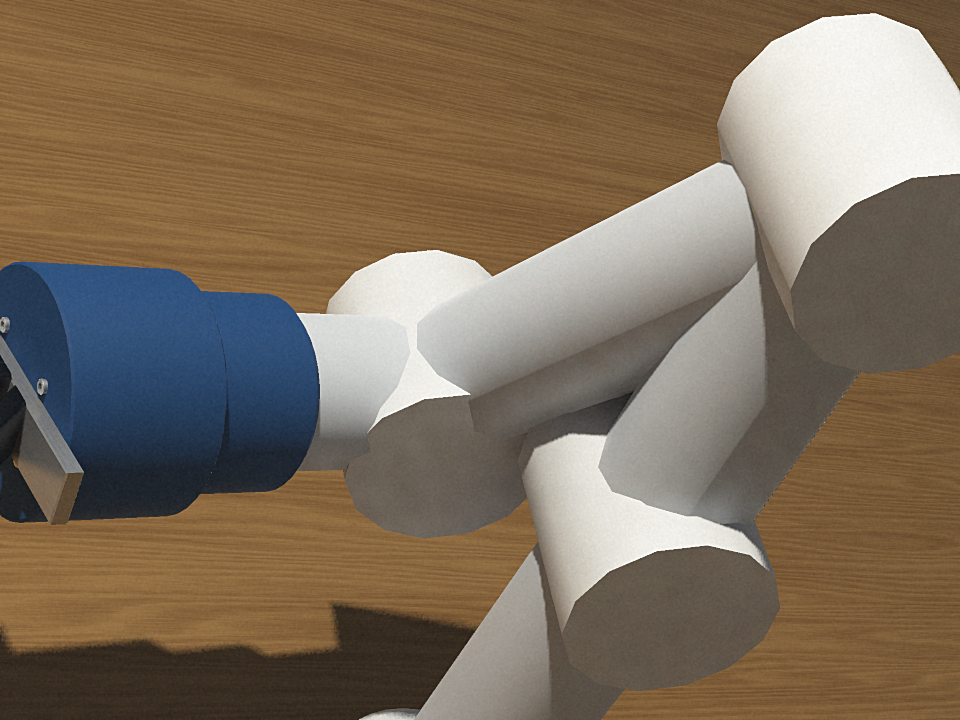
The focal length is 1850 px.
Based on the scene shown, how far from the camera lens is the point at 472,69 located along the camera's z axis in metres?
1.26

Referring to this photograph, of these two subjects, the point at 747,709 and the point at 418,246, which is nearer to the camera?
the point at 747,709

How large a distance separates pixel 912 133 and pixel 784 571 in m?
0.52

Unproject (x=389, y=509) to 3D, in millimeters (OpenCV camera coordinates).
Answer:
(-33, 54, 668)

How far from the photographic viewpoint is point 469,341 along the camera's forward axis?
0.63 meters

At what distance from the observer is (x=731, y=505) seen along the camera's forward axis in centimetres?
58.6

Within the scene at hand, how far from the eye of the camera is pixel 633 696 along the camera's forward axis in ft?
2.85

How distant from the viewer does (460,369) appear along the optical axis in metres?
0.64

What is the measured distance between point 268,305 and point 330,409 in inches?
1.61

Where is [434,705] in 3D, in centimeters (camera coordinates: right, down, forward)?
(-1.7, 12.8, 68.4)

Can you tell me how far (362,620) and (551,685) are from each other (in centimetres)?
20.1

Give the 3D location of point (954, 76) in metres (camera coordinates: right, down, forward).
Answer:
(0.428, -0.256, 1.671)

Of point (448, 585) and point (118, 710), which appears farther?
point (448, 585)

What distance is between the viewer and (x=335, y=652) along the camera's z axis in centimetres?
80.4

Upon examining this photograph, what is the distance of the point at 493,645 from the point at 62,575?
0.21m

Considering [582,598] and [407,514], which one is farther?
[407,514]

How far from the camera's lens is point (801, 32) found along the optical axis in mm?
547

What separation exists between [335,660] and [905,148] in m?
0.40

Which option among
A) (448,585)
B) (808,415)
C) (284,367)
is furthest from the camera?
(448,585)

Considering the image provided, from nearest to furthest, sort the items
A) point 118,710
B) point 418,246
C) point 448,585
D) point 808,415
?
point 808,415 → point 118,710 → point 448,585 → point 418,246

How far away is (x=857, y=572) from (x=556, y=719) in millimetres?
420

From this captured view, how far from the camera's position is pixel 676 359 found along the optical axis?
576mm

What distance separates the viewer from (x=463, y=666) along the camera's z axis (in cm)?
66.9
